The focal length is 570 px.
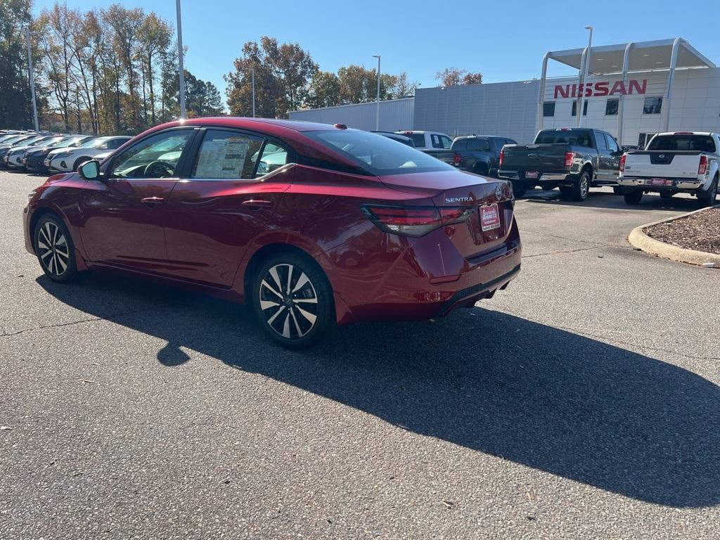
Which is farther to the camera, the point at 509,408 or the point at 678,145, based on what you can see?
the point at 678,145

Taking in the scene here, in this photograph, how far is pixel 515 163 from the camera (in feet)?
49.7

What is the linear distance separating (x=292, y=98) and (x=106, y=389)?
78.1 metres

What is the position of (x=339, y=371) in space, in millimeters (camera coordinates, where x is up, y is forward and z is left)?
(-694, 3891, 142)

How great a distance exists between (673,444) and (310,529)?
2.01 meters

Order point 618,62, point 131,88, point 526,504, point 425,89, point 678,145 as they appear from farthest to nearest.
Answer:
point 131,88
point 425,89
point 618,62
point 678,145
point 526,504

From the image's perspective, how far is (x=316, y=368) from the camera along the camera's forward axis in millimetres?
3938

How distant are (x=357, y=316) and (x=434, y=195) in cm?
95

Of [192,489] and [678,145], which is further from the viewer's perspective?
[678,145]

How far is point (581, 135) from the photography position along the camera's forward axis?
16.0m

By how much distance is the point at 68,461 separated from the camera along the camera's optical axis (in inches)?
110

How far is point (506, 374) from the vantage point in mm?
3875

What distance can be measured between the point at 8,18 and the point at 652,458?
8044cm

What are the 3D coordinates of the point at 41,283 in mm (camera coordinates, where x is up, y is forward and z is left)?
(-135, 5902, 3305)

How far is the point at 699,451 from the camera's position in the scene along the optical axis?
2975 mm

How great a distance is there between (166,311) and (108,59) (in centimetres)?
6801

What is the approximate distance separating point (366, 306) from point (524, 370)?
3.93 feet

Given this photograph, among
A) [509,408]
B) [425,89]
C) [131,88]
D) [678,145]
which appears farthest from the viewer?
[131,88]

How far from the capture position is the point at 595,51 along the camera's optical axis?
2784 cm

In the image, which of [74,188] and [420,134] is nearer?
[74,188]

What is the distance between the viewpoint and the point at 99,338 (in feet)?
14.5

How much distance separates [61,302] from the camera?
5.25 m

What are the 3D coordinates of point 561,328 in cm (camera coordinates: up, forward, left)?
(-50, 483, -171)
